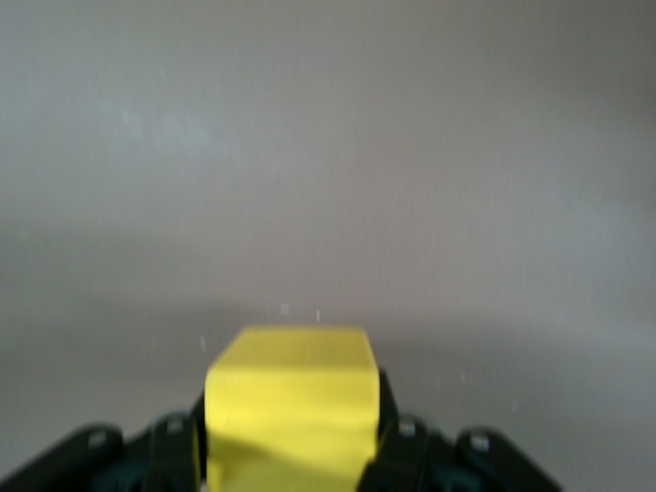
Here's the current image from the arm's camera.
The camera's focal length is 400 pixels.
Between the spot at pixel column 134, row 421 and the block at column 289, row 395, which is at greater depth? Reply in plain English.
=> Of the spot at pixel column 134, row 421 and the block at column 289, row 395, the more remote from the camera is the spot at pixel column 134, row 421.
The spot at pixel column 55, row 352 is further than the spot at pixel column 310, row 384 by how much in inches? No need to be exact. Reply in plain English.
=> Seen from the camera, the spot at pixel column 55, row 352 lies further off than the spot at pixel column 310, row 384 by about 5 in.
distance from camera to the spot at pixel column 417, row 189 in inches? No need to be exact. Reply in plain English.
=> From the viewpoint of this photo, the spot at pixel column 417, row 189 is 9 in away.
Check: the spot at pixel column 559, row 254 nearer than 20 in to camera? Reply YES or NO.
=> YES.
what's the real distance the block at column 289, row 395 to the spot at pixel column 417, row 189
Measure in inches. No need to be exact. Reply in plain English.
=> From the block at column 289, row 395 to the spot at pixel column 417, row 189 it is 6 in.
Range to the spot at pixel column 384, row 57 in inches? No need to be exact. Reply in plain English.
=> The photo places the spot at pixel column 384, row 57 at a depth of 9 in.
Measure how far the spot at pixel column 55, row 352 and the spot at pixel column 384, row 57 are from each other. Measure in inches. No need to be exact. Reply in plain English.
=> Going straight from the spot at pixel column 55, row 352 to the spot at pixel column 384, row 57 covers 11 in.
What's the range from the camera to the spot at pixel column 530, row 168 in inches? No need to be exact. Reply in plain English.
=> The depth of the spot at pixel column 530, row 168 is 9 in.
